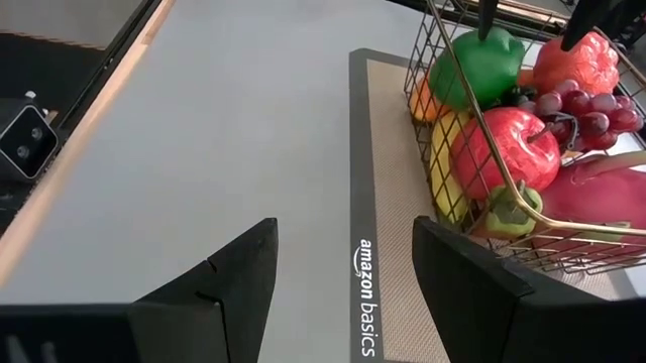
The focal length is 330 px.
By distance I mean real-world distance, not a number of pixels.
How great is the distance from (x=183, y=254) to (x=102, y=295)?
0.06 metres

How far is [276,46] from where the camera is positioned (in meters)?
0.42

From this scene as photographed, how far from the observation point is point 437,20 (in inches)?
11.72

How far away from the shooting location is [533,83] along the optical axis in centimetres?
34.7

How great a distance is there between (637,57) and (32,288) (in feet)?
13.67

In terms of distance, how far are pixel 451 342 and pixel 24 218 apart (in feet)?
0.95

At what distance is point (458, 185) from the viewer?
0.923 ft

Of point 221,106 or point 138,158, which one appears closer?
point 138,158

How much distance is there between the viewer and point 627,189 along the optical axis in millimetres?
245

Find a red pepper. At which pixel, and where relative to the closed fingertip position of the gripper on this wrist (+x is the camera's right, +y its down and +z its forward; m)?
(575, 61), offset (0.235, -0.133, 0.202)

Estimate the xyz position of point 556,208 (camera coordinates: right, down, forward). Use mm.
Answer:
(198, 23, 271)

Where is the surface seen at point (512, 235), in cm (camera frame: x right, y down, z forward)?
(13.1, 3.8, 22.2)

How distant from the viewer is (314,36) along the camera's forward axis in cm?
45.6

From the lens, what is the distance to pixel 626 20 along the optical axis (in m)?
2.77

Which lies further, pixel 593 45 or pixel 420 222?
pixel 593 45

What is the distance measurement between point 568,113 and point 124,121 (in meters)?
0.39

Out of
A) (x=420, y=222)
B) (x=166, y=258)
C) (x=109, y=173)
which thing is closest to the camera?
(x=420, y=222)

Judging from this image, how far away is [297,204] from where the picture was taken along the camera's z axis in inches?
11.61
